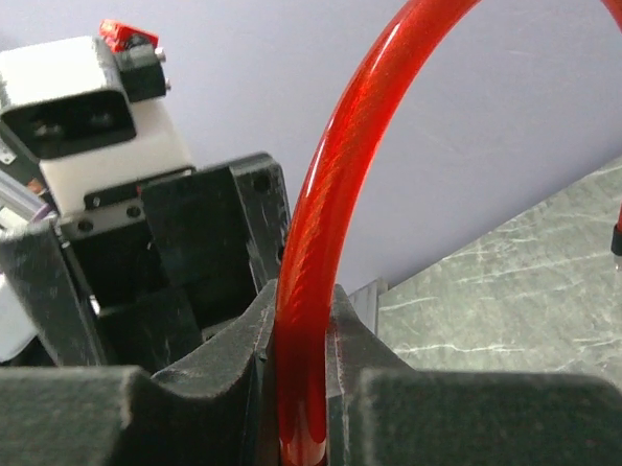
i need the depth for point (323,330)
In this image, the depth of point (323,330) is roughly 10.3 centimetres.
Distance, point (323,330) to point (249,380)?
Measured point to point, point (323,330) and point (249,380) are 3.2 centimetres apart.
Does the camera see point (251,111) from a shorter distance than point (249,380)?
No
